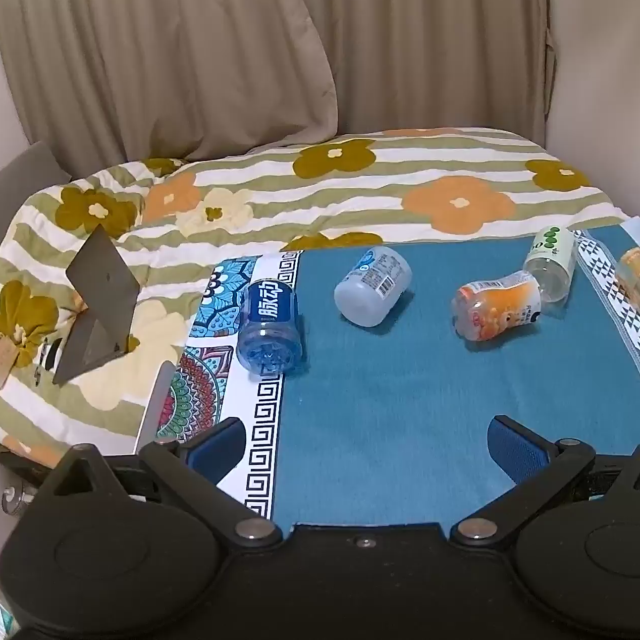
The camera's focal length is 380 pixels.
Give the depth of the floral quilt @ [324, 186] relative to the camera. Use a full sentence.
The distance between the lens and the floral quilt is 100.8 cm.

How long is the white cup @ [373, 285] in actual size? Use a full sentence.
The actual length of the white cup @ [373, 285] is close to 9.3 cm.

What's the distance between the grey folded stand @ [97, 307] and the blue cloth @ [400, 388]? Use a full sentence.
From the grey folded stand to the blue cloth it is 62.4 cm.

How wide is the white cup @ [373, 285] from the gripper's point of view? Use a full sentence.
The breadth of the white cup @ [373, 285] is about 5.9 cm.

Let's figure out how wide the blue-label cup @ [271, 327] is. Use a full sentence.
Edge to edge, the blue-label cup @ [271, 327] spans 5.9 cm.

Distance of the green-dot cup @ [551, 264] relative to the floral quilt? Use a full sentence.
As the crow flies, the floral quilt to the green-dot cup @ [551, 264] is 78.5 cm.

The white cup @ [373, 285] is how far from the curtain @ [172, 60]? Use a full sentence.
The real-world distance between the curtain and the white cup @ [373, 285] is approximately 140.5 cm.

